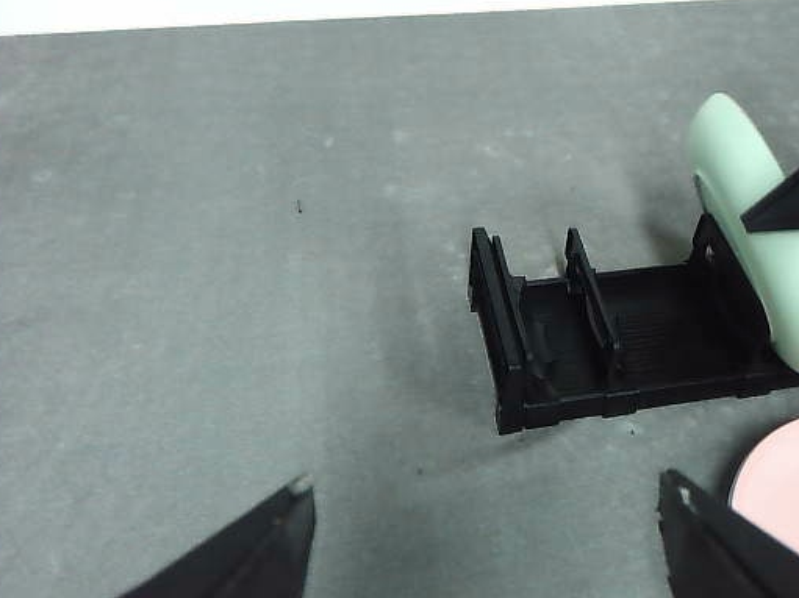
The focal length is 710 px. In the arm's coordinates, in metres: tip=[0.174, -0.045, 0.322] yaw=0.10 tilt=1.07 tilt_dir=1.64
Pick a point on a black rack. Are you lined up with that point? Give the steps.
Black rack: pixel (587, 341)
Going straight down, the gripper lands: below the picture
Gap right in the picture ≈ 0.082 m
Gap up in the picture ≈ 0.264 m
Picture right, in the arm's axes = (cos(yaw), sin(yaw)) = (cos(0.10), sin(0.10)) = (0.995, 0.100)
Picture up, in the arm's axes = (-sin(yaw), cos(yaw)) = (-0.100, 0.995)
Move = gap right · picture right + gap up · picture up = 0.082 · (0.995, 0.100) + 0.264 · (-0.100, 0.995) = (0.055, 0.271) m
New position = tip + move = (0.174, -0.045) + (0.055, 0.271) = (0.229, 0.226) m
Length of the move = √(0.055² + 0.271²) = 0.277 m
Lined up (within 0.02 m)? 0.277 ≥ 0.02, so no
